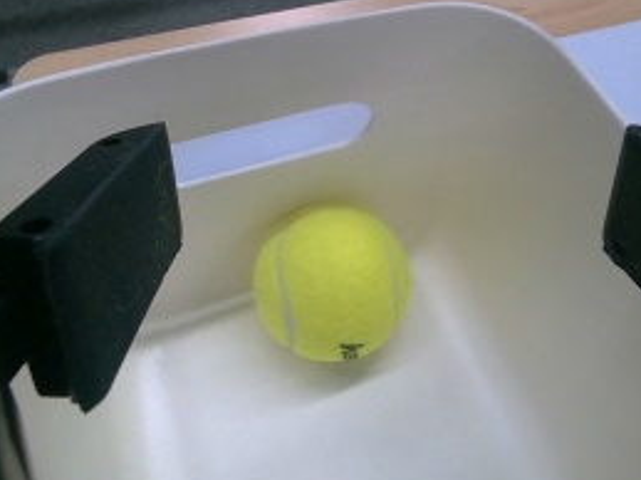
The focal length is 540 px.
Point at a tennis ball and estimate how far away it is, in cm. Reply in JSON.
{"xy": [330, 273], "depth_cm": 20.3}
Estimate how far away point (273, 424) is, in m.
0.23
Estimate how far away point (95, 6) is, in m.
1.30
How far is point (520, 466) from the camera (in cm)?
23.3
